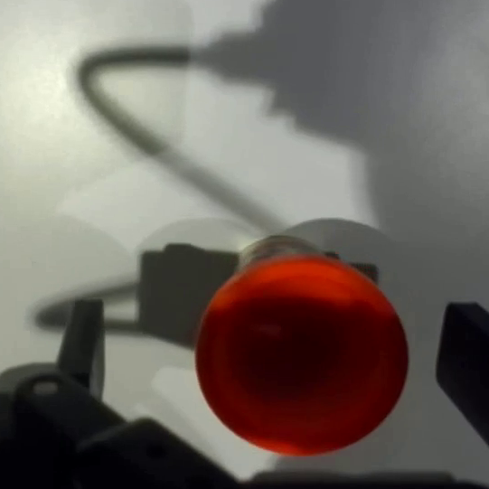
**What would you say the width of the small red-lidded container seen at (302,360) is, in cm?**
5.1

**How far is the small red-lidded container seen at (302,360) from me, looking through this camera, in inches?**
6.5

